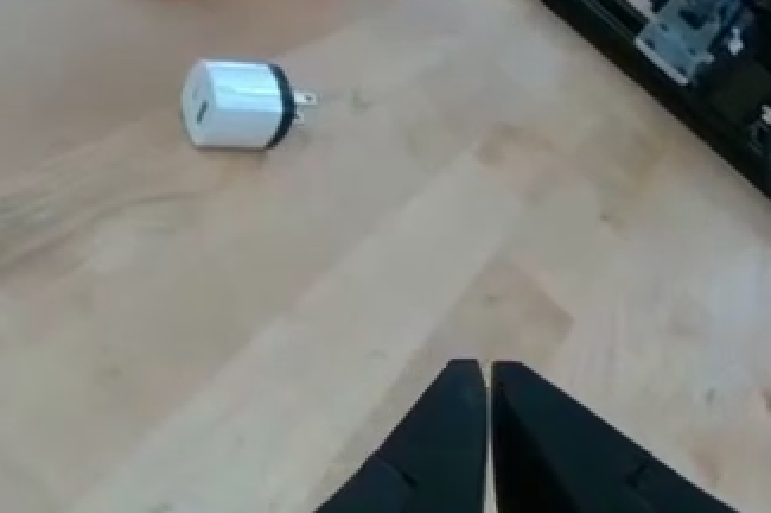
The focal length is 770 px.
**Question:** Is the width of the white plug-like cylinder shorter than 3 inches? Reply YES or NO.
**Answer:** YES

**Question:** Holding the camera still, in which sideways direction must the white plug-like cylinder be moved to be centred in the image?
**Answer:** Right

